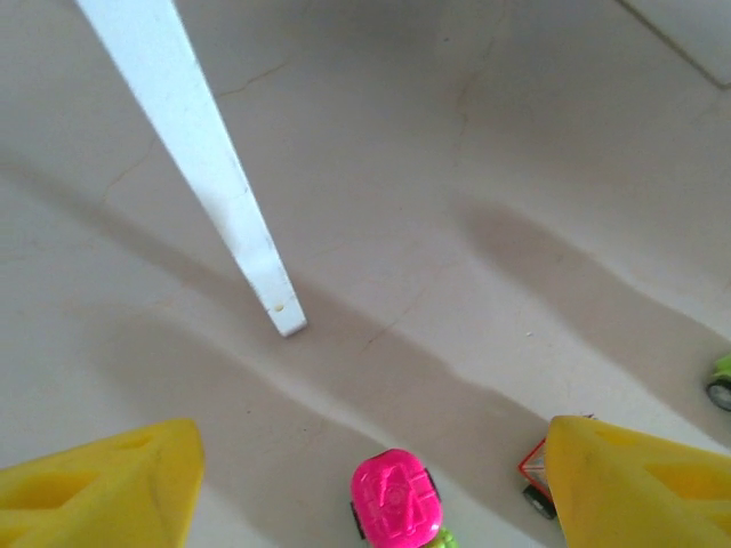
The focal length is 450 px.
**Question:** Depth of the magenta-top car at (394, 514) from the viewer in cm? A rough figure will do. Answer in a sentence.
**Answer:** In this image, the depth of the magenta-top car at (394, 514) is roughly 14 centimeters.

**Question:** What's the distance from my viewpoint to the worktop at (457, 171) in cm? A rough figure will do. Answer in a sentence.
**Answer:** Along the camera's viewing axis, the worktop at (457, 171) is 23 centimeters out.

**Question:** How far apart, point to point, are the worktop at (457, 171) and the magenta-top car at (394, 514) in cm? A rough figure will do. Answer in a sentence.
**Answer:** The estimated distance from the magenta-top car at (394, 514) to the worktop at (457, 171) is 16 centimeters.

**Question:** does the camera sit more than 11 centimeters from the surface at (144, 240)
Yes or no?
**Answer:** yes

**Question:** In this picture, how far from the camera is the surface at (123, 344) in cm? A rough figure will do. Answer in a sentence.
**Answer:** From the viewpoint of this photo, the surface at (123, 344) is 19 centimeters away.

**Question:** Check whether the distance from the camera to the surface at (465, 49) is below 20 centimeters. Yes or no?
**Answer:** no

